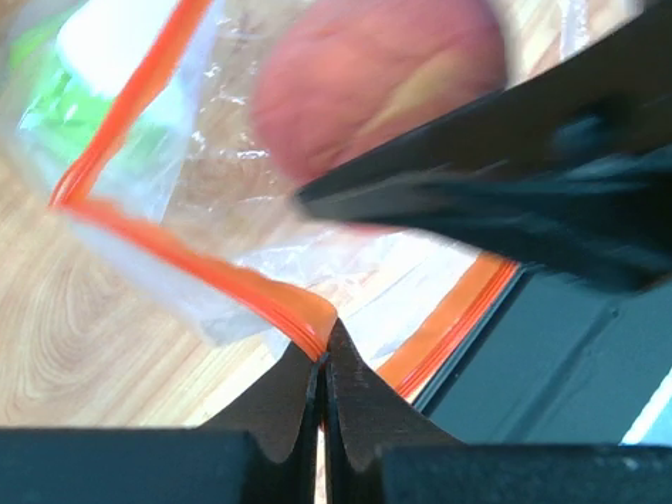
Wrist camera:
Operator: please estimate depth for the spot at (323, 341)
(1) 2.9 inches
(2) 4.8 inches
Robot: (2)
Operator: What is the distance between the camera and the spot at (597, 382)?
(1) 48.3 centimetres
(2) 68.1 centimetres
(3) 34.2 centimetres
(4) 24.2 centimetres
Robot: (3)
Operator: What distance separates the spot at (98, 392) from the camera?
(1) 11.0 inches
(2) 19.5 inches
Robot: (1)
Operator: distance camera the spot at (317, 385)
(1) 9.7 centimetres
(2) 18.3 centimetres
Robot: (1)
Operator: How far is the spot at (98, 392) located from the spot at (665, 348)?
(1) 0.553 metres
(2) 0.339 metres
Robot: (2)
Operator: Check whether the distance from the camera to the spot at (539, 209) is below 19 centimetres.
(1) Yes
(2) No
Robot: (1)
